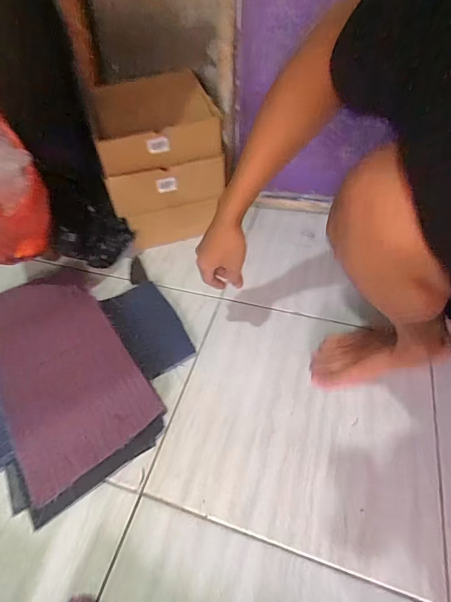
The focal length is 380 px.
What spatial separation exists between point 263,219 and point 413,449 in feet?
2.05

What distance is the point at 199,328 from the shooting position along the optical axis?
783 mm

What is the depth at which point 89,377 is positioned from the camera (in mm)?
687

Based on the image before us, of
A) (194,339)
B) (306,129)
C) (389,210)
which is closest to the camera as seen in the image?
(389,210)

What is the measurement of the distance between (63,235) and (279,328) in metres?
0.52

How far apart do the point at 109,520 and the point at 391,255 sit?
510 millimetres

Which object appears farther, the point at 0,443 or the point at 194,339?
the point at 194,339

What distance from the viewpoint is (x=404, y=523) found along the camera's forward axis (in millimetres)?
552

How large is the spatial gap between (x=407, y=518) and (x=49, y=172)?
848mm

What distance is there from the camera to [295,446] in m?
0.63

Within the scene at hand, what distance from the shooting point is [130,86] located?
0.78 m

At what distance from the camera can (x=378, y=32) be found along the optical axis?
0.33 m

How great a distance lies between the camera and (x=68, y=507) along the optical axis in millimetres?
560

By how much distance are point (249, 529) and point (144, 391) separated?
10.49 inches

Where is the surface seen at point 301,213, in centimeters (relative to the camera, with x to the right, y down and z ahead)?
(19.9, -23.4, 102.4)

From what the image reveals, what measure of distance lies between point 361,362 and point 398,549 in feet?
0.85

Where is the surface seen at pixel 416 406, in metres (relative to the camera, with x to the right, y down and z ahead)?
(0.304, 0.166, 0.651)

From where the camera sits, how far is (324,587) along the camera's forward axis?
1.674 ft

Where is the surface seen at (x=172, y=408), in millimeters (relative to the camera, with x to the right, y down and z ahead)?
(-92, 183, 663)

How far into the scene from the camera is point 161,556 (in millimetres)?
522

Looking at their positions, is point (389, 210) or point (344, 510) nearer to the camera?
point (389, 210)

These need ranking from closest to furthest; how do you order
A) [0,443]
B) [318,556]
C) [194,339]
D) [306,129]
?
[306,129] < [318,556] < [0,443] < [194,339]
